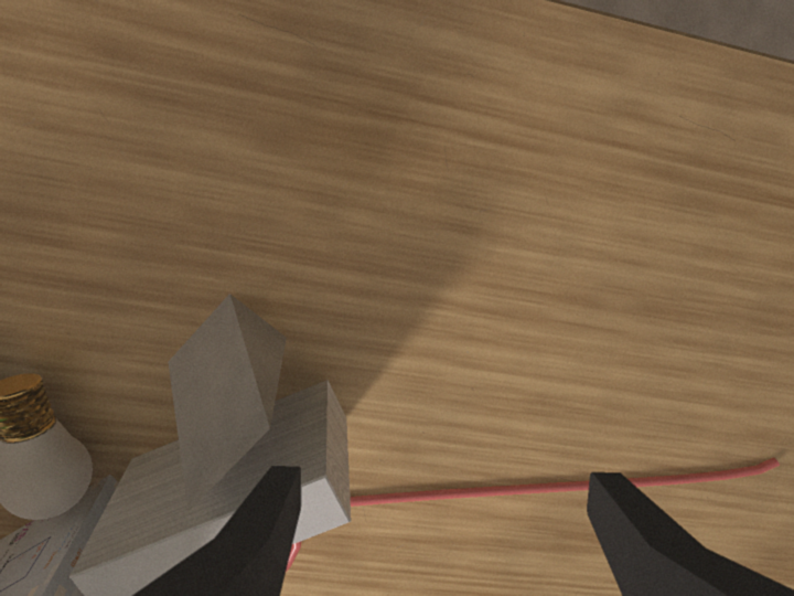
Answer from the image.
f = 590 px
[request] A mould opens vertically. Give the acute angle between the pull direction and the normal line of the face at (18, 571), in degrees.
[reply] Approx. 90 deg
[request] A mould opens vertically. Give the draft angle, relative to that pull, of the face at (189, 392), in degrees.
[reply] Approx. 23 deg
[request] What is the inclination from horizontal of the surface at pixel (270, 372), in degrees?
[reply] Approx. 90 deg
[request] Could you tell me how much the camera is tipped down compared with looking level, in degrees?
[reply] Approx. 69 deg
